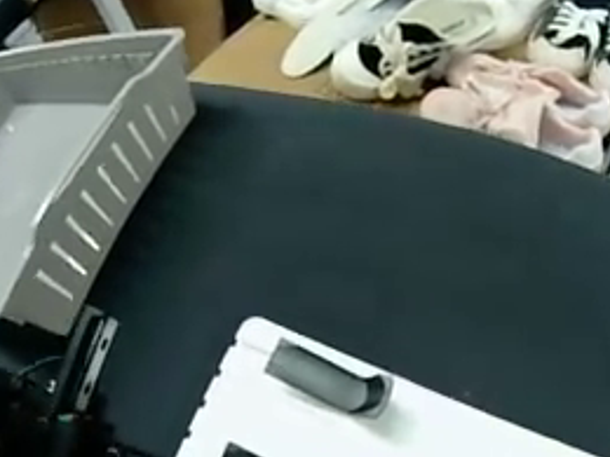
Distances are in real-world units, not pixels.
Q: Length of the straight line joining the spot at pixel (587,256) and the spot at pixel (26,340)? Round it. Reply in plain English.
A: The straight-line distance between the spot at pixel (587,256) and the spot at pixel (26,340) is 0.41 meters.
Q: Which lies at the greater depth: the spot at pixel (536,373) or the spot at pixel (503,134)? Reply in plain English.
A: Of the spot at pixel (536,373) and the spot at pixel (503,134), the one sitting further away is the spot at pixel (503,134).
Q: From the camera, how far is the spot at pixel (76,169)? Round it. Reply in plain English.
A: The distance between the camera and the spot at pixel (76,169) comes out to 0.30 meters.
